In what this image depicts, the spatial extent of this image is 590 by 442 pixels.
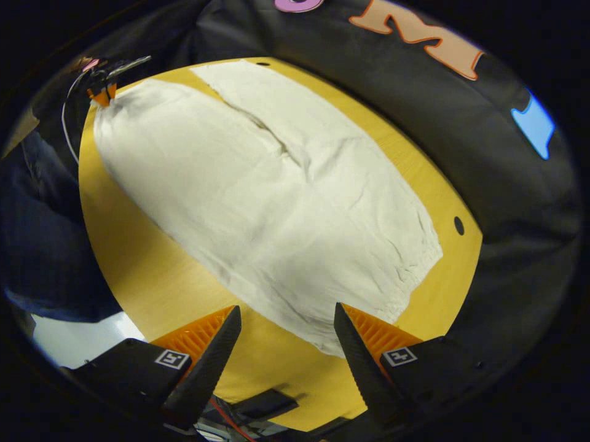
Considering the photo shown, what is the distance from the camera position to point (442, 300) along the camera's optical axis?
25.9cm

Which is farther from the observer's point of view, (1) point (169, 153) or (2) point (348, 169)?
(2) point (348, 169)

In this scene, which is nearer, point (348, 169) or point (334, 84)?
point (348, 169)

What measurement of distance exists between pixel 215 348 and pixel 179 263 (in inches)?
5.19

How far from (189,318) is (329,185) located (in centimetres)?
26.3

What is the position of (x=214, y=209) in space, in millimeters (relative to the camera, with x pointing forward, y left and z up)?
(214, 93, 15)

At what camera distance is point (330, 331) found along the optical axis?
18.4cm

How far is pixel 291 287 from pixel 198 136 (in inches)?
11.03

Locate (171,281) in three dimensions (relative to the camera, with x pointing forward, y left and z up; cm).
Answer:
(16.9, 12.9, -7.2)

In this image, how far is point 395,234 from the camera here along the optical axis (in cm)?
27.6

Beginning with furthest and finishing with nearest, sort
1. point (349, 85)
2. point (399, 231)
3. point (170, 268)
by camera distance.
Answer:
point (349, 85), point (399, 231), point (170, 268)

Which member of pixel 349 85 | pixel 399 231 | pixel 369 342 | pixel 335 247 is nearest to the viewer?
pixel 369 342

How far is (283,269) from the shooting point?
7.99 inches

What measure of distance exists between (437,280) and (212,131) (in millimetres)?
482

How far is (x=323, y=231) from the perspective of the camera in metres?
0.237

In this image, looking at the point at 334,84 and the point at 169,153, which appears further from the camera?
the point at 334,84

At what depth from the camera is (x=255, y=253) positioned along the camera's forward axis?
8.00 inches

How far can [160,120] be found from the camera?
10.09 inches

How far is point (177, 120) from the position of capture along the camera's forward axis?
265 mm

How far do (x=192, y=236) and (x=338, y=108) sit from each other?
473mm

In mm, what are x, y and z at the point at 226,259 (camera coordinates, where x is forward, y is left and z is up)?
(193, 71, -45)

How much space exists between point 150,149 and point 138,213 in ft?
0.418

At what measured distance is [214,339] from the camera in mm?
88
